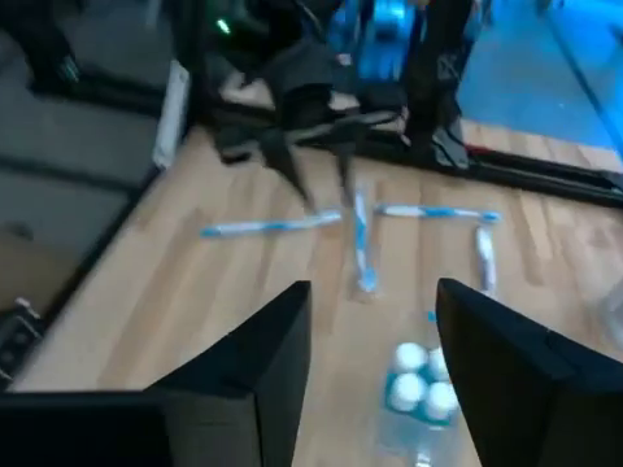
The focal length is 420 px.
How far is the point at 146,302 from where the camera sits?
469 millimetres

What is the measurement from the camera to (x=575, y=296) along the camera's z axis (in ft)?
1.70

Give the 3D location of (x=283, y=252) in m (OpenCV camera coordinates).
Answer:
(-0.034, 0.023, 0.532)

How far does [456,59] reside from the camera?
0.56 meters

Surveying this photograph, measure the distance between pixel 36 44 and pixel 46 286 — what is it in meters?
0.39

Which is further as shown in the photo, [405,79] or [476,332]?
[405,79]

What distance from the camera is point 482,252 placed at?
54.8 cm

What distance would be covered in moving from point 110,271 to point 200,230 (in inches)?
4.41

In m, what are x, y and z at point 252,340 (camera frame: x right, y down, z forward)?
(-0.010, 0.018, 0.074)

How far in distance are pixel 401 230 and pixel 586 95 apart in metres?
3.09

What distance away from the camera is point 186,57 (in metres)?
0.61

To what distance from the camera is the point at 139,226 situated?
0.55m

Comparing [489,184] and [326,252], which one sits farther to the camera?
[489,184]

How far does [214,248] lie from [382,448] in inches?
11.59

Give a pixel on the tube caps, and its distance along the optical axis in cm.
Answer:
[419, 376], 33.2 cm

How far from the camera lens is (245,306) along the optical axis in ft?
1.56

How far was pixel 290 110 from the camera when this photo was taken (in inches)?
15.24

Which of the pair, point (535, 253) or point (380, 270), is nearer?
point (380, 270)
